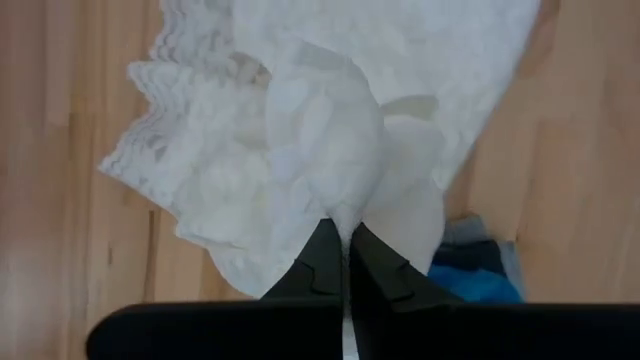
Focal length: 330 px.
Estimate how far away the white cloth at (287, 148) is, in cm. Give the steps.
Real size ≈ 31.9 cm
Endpoints: (116, 148), (469, 148)
Size in the image = 469 - 116 = 353 px
Distance from the camera = focal length * real size / size in the image = 330 * 31.9 / 353 = 29.8 cm
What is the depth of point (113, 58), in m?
0.29
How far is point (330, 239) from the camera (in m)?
0.09
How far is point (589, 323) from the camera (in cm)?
3.6
